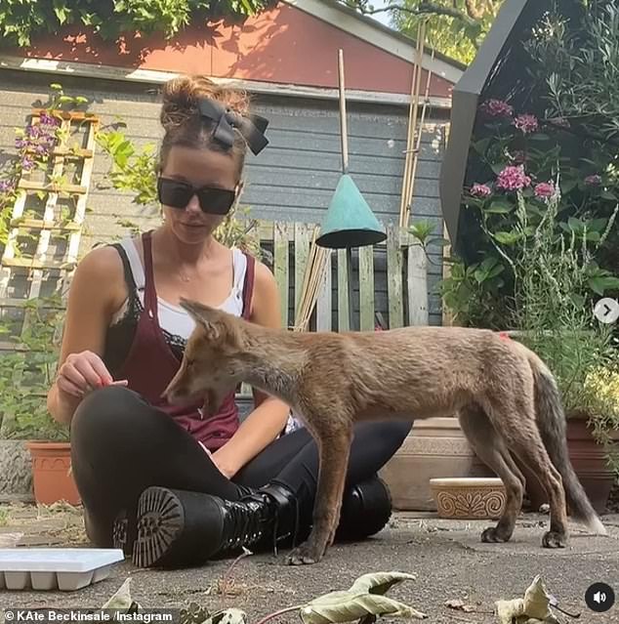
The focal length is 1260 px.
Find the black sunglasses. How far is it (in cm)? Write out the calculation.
Position in the image: (187, 191)
Endpoints: (157, 189), (233, 202)
Apparent size = sqrt((233 - 157)^2 + (202 - 189)^2) = 77 px
Actual size ≈ 13.5 cm
Depth = focal length * actual size / apparent size = 1260 * 13.5 / 77 = 220.9 cm
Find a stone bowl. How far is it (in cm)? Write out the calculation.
Position in the image: (469, 497)
Endpoints: (433, 495), (506, 499)
Apparent size = sqrt((506 - 433)^2 + (499 - 495)^2) = 73 px
Actual size ≈ 15.9 cm
Depth = focal length * actual size / apparent size = 1260 * 15.9 / 73 = 274.4 cm
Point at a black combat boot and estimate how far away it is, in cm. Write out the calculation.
Position in the image: (206, 524)
Endpoints: (116, 536), (296, 513)
Apparent size = sqrt((296 - 116)^2 + (536 - 513)^2) = 181 px
Actual size ≈ 32.3 cm
Depth = focal length * actual size / apparent size = 1260 * 32.3 / 181 = 224.9 cm
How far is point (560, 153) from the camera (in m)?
2.291
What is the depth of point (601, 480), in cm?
263.1
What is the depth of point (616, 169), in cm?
227.3
